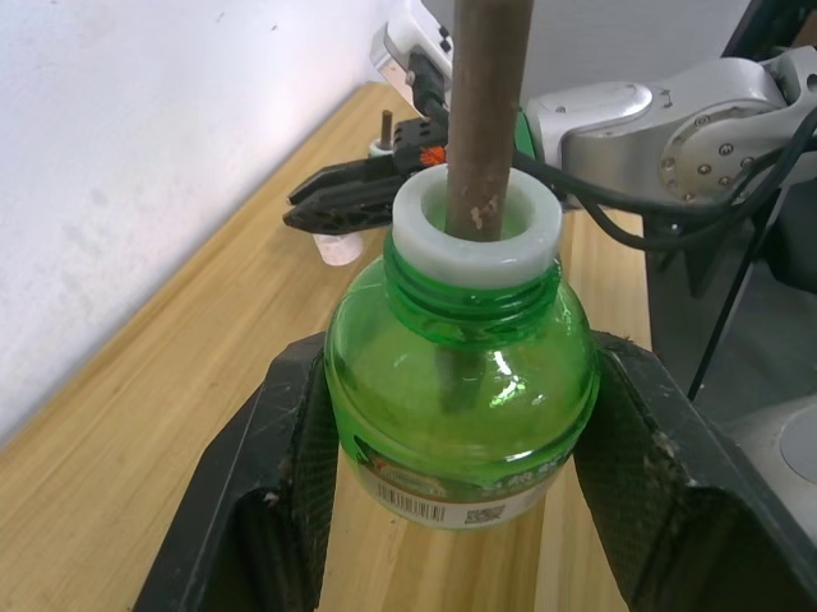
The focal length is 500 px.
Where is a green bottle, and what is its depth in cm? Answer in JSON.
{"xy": [464, 369], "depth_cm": 6.4}
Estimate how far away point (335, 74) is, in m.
0.46
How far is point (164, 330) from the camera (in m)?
0.29
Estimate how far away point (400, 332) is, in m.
0.07
